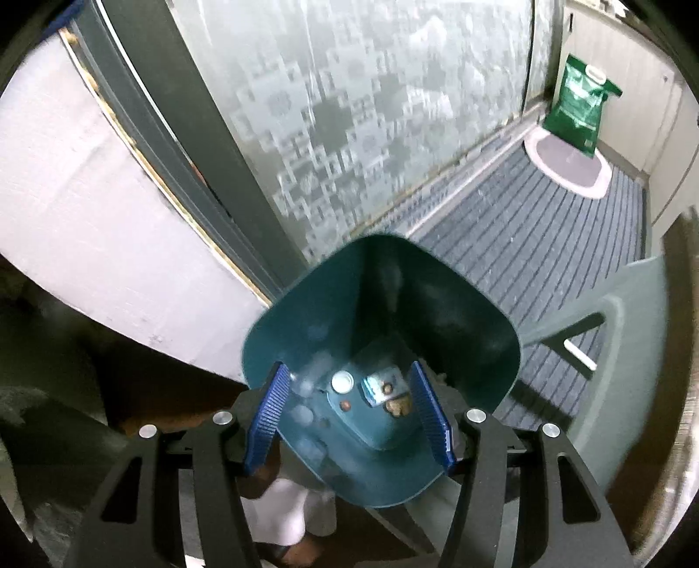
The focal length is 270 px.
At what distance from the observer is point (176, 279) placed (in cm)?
22.8

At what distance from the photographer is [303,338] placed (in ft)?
1.138

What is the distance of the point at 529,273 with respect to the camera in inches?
20.73

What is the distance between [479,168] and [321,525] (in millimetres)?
918

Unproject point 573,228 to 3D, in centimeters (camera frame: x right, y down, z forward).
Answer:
(64.8, -19.0, 55.3)

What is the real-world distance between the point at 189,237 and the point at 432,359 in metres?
0.402

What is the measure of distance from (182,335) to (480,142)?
30.34 inches

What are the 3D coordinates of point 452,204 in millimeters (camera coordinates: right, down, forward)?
(263, -229, 620)

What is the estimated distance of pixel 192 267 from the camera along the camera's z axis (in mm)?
235

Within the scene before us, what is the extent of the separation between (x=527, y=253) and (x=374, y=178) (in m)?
0.433

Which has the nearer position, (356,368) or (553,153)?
(356,368)

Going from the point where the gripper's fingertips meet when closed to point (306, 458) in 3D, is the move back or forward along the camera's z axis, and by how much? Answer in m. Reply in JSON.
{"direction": "forward", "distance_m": 0.068}

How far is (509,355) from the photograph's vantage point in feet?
0.730

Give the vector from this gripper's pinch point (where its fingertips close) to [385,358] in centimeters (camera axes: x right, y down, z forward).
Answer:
(6.8, 8.4, 36.5)

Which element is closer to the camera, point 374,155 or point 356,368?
point 374,155

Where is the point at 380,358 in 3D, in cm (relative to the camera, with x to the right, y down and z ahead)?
(5.9, 12.1, 49.6)

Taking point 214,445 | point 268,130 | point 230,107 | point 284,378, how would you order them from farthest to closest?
point 268,130 > point 230,107 > point 284,378 > point 214,445

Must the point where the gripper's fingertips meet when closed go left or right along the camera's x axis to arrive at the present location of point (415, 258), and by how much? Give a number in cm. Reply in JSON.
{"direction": "right", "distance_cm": 7.1}

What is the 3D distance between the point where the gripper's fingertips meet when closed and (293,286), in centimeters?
16.0

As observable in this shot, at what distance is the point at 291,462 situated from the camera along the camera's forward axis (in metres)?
0.425

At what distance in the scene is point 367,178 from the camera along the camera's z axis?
396 millimetres

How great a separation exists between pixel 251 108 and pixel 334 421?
49.1 centimetres

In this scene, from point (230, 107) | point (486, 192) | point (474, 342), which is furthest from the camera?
point (486, 192)

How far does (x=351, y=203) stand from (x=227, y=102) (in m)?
0.259

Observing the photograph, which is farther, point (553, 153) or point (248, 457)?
point (553, 153)

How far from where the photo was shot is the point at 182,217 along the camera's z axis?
0.652 feet

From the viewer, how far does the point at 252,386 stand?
0.227 metres
